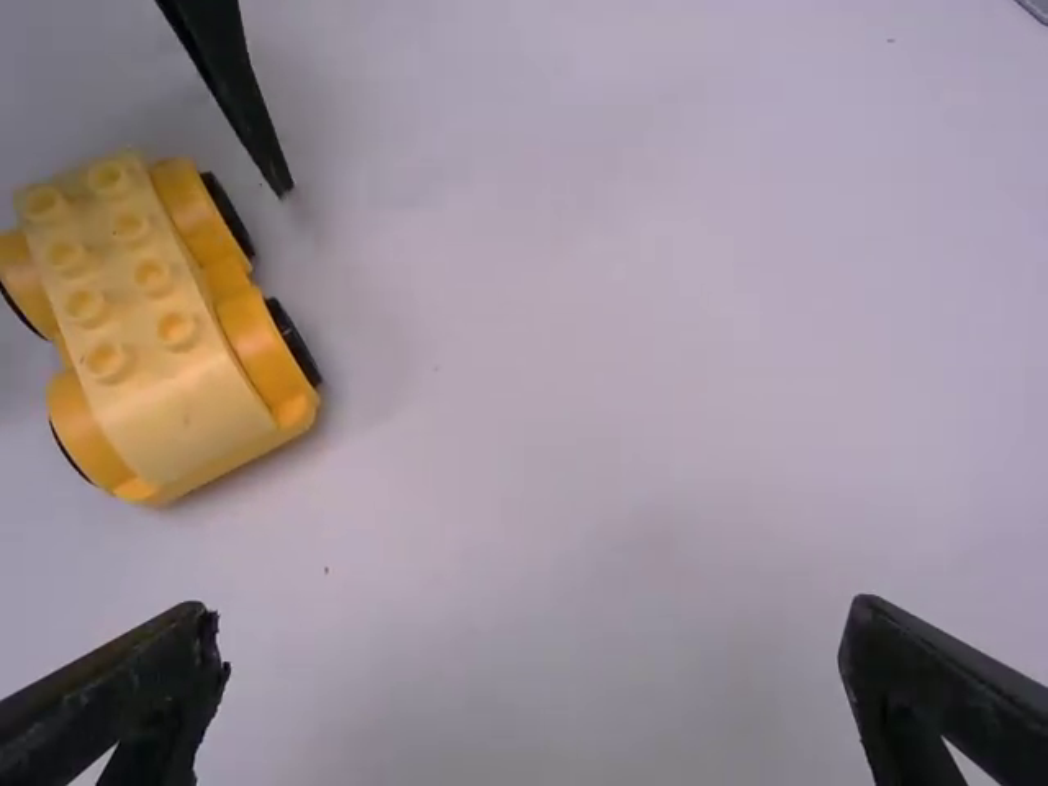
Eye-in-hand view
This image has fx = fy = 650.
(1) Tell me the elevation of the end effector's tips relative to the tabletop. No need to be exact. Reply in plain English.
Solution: The tips are 7 centimetres up.
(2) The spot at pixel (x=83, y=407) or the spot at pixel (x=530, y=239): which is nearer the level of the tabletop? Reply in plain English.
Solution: It's the spot at pixel (x=530, y=239).
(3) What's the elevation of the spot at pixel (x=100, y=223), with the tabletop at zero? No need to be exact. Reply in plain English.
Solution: It's 4 centimetres up.
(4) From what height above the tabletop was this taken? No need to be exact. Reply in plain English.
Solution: The camera is at 17 centimetres.
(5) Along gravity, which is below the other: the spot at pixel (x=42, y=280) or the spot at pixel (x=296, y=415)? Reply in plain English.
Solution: It's the spot at pixel (x=296, y=415).
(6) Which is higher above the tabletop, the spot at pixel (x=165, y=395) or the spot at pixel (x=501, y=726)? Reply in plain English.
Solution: It's the spot at pixel (x=165, y=395).
